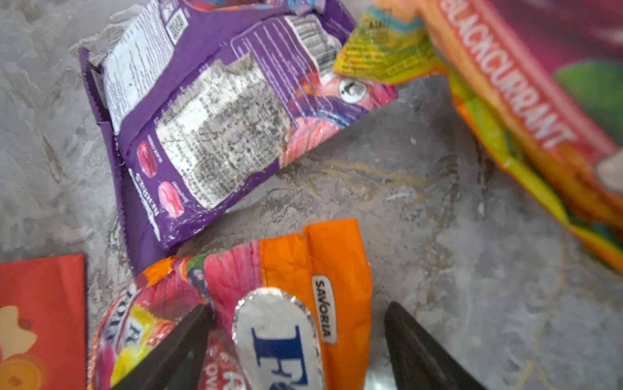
What forward advance puts the fingertips level with the purple packet at pixel (217, 92), in cm? Leave out the unit.
4.5
How far does the purple packet at pixel (217, 92) sit to either side of the jaws, in cm? Leave out the unit. Positive means right.
-3.4
Which way, up or down in the wrist camera picture, should the jaws move so they point straight at the purple packet at pixel (217, 92)?
up
